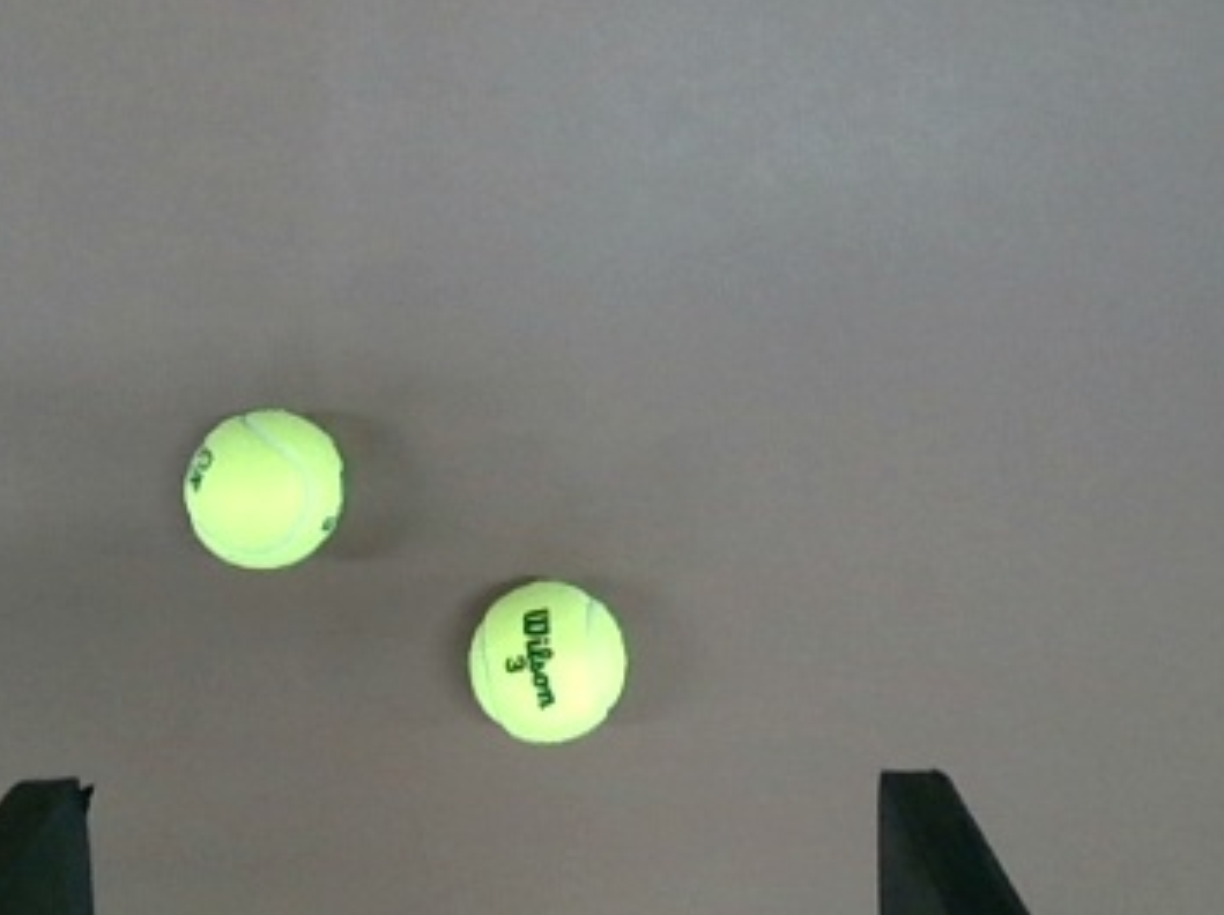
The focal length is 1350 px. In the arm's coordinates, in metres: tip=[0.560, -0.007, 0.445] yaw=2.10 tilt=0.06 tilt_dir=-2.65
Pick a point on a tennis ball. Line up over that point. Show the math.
Tennis ball: pixel (546, 660)
Where the gripper would land: (538, 386)
Offset right in the picture: about 0.002 m
Offset up in the picture: about -0.110 m
Picture right, in the arm's axes = (cos(yaw), sin(yaw)) = (cos(2.10), sin(2.10)) = (-0.505, 0.863)
Picture up, in the arm's axes = (-sin(yaw), cos(yaw)) = (-0.863, -0.505)
Move = offset right * picture right + offset up * picture up = 0.002 * (-0.505, 0.863) + (-0.110) * (-0.863, -0.505) = (0.094, 0.057) m
Goal = tip + move = (0.560, -0.007) + (0.094, 0.057) = (0.654, 0.050) m
Distance to move = sqrt(0.094^2 + 0.057^2) = 0.110 m
Lined up before the move (within 0.02 m)? 0.110 >= 0.02, so no
